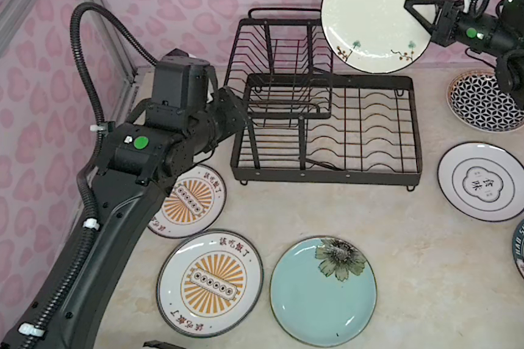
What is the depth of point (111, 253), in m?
0.437
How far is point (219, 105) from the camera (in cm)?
65.2
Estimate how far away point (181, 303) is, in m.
0.843
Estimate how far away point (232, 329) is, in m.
0.802
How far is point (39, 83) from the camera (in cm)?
90.4
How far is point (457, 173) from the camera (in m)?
1.016
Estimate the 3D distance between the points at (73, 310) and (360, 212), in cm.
63.8
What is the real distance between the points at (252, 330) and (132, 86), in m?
0.729
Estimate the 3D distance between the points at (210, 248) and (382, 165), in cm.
40.1
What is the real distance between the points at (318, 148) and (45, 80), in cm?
58.7
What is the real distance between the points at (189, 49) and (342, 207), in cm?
59.3
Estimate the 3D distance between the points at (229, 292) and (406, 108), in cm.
57.3
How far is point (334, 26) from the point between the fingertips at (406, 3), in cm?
13.0
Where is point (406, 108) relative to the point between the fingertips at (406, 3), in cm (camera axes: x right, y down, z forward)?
6.2, 17.9, 34.3
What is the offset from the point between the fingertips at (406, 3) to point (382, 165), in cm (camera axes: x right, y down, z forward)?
-0.9, 30.5, 24.8
